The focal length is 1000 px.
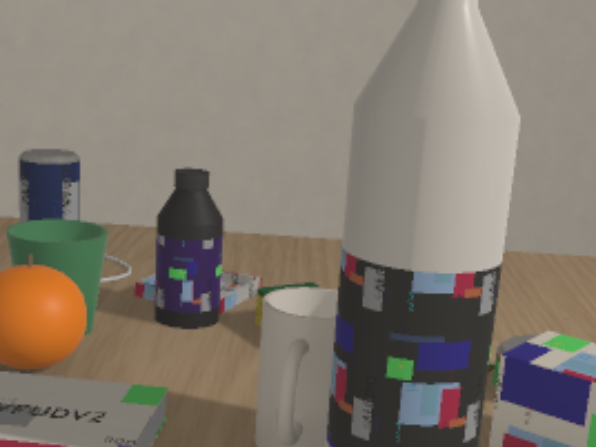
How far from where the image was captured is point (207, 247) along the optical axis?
85.3 cm

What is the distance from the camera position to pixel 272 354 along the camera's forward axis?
2.034ft

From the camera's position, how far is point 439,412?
1.718 ft

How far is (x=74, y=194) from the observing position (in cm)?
89.3

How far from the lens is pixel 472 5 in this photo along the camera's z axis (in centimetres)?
50.8

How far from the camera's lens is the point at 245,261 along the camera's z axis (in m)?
1.09
